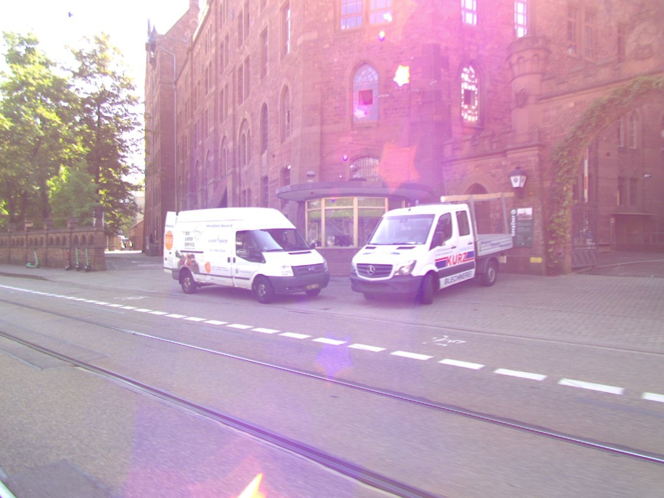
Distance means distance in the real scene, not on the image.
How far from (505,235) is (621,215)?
13.4m

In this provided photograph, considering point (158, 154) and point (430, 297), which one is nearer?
point (430, 297)

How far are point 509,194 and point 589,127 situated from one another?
2.92 m

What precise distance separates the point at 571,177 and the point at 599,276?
300 centimetres

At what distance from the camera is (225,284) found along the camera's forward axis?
12655mm

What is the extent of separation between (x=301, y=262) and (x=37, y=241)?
24551mm

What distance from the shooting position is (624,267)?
51.7 feet

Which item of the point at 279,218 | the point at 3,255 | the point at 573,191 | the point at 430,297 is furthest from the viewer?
the point at 3,255

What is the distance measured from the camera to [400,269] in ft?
33.8

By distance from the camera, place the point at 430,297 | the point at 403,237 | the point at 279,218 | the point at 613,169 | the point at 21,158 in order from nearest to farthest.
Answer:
the point at 430,297, the point at 403,237, the point at 279,218, the point at 613,169, the point at 21,158

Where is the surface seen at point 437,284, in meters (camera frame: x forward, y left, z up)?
(10.95, -2.50, -0.82)

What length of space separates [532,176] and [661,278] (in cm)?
445

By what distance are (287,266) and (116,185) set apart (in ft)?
119

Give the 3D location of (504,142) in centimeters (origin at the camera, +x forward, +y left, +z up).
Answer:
(1579, -591, 356)

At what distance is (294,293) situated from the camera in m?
11.3

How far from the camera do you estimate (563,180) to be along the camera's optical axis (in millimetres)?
14207

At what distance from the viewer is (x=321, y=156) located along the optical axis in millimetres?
18978

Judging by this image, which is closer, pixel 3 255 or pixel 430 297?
pixel 430 297

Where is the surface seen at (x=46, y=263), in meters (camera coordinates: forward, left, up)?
(27.06, 17.38, -0.87)

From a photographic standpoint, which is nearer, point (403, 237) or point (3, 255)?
point (403, 237)

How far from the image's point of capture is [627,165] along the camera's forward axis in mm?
24043

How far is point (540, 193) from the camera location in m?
14.6

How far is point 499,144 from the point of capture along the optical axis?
15968 mm
